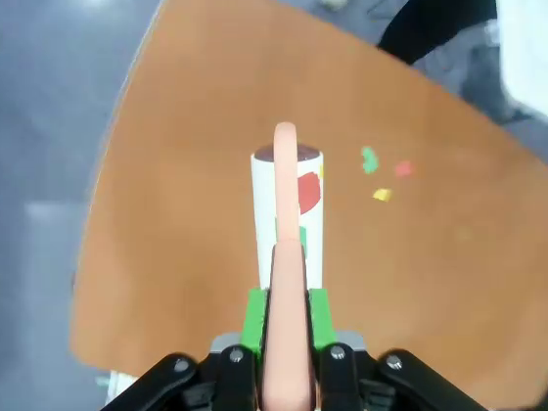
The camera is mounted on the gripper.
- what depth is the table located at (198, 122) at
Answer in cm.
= 45.1
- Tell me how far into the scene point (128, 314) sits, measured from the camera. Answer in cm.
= 46.4
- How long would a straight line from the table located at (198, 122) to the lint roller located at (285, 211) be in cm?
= 33.0
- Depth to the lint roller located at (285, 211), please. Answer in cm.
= 15.9
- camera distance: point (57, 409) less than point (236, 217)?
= No.
